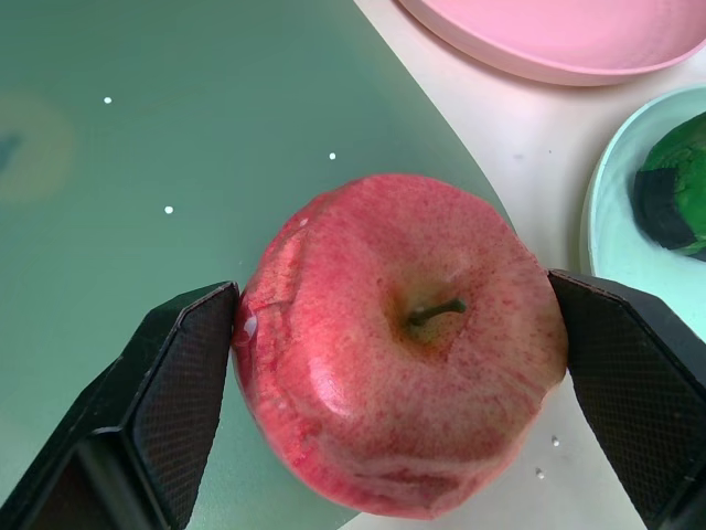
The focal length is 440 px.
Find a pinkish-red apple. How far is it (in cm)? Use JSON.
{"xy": [403, 343], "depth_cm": 8.1}
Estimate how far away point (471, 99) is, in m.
0.200
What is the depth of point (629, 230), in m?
0.185
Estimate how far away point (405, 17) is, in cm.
20.9
